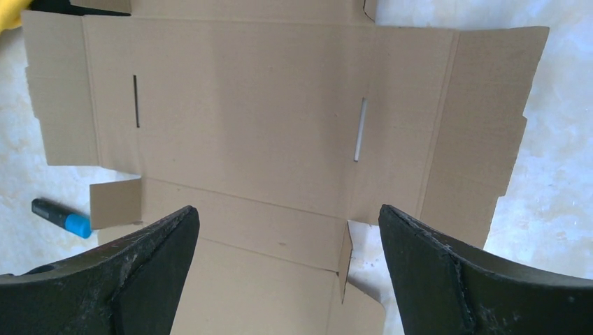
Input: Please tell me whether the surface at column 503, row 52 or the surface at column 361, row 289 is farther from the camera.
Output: The surface at column 361, row 289 is further.
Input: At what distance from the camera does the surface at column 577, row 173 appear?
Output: About 24.0 cm.
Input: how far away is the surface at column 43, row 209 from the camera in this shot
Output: The depth is 42.0 cm.
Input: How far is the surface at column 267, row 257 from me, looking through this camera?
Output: That's 34.1 cm.
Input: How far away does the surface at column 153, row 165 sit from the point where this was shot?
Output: Estimated at 36.2 cm.
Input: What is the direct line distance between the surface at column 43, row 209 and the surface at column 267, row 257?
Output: 33.5 cm
